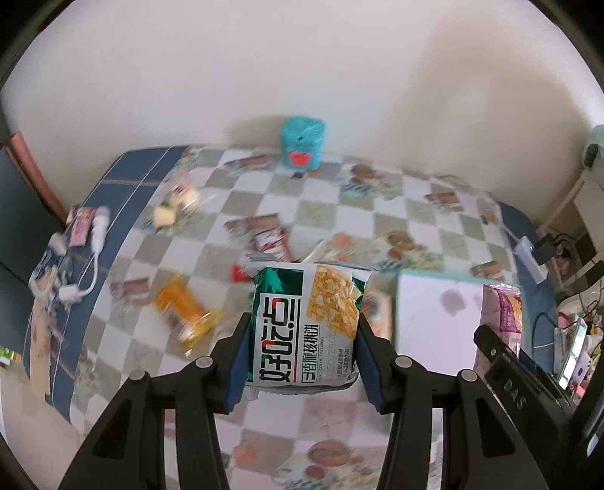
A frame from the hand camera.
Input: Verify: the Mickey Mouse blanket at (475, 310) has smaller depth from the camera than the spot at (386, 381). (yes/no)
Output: The camera can't see the Mickey Mouse blanket from here.
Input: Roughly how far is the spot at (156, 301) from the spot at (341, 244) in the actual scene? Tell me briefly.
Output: Measured in 3D, the distance from the spot at (156, 301) to the spot at (341, 244) is 28 cm.
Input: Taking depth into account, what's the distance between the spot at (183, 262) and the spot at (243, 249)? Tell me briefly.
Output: Taking depth into account, the spot at (183, 262) and the spot at (243, 249) are 10 cm apart.
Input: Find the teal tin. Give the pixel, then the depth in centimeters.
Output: (302, 145), 38 cm
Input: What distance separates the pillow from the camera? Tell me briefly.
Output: I can't find the pillow in this picture.
